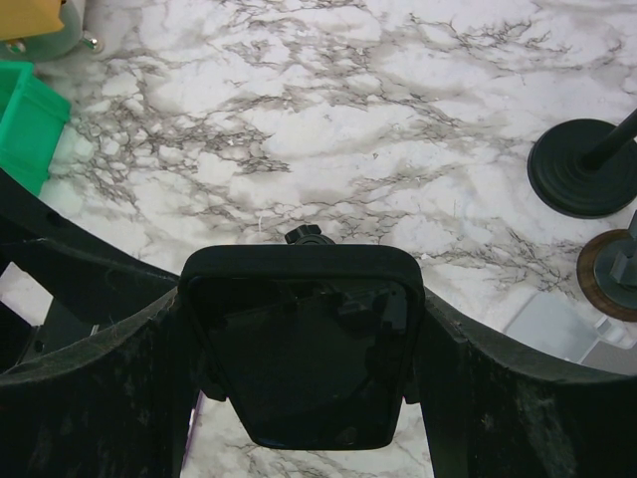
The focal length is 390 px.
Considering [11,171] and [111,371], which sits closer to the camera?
[111,371]

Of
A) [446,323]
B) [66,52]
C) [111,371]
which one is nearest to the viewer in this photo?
[111,371]

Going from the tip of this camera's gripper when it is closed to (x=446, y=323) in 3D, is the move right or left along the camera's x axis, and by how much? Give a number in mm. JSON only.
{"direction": "right", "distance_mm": 38}

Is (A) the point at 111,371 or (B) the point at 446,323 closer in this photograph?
(A) the point at 111,371

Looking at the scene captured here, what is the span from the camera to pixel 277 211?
0.468 m

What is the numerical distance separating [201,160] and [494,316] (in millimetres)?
392

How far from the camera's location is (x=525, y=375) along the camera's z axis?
6.1 cm

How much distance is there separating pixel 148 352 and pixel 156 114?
20.30 inches

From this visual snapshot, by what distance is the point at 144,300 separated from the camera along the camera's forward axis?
0.194 meters

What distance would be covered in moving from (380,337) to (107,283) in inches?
5.29

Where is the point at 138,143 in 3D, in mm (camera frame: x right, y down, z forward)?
(-247, -132, 523)

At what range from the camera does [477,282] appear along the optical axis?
41.4cm

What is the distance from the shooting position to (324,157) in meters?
0.476

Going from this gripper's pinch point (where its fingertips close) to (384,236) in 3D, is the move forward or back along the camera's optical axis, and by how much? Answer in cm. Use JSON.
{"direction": "forward", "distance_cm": 29.2}

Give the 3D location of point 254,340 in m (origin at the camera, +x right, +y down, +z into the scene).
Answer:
(-0.022, 0.033, 0.131)

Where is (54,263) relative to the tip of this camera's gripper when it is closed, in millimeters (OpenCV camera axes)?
(-115, -10, 25)

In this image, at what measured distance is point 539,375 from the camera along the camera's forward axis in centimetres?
6.1

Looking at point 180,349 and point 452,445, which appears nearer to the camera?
point 452,445

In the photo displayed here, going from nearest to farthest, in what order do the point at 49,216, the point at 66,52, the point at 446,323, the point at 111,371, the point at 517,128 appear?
the point at 111,371, the point at 446,323, the point at 49,216, the point at 517,128, the point at 66,52

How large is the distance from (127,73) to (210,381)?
21.81 inches

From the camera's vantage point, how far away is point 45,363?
0.244 feet

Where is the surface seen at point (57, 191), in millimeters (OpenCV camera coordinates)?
(-360, -68, 525)

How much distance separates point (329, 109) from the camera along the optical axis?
1.612 feet

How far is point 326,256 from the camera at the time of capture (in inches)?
4.32

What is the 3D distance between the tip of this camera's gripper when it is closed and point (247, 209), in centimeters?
34.2

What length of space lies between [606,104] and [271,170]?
395 mm

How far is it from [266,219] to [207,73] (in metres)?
0.234
